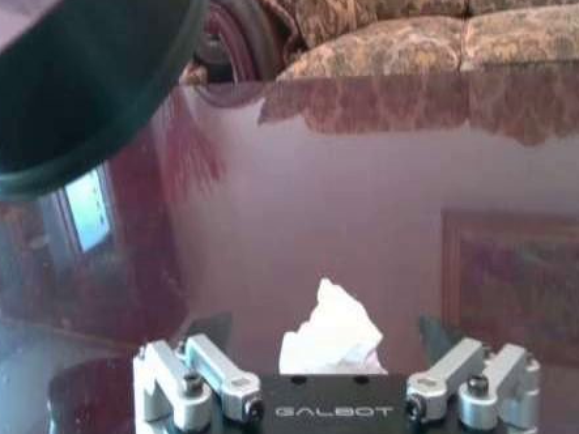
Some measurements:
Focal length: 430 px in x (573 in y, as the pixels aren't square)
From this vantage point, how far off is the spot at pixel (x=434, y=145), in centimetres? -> I'd say 53.9 centimetres.
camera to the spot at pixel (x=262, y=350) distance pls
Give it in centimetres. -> Estimated at 30.9 centimetres.
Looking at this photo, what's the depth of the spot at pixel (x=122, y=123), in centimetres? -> 28.5 centimetres.
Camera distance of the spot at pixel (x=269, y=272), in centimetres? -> Around 38.2 centimetres.
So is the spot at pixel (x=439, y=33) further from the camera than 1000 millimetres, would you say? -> yep
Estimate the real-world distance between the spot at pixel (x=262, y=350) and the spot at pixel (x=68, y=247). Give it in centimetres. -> Approximately 27.9 centimetres.
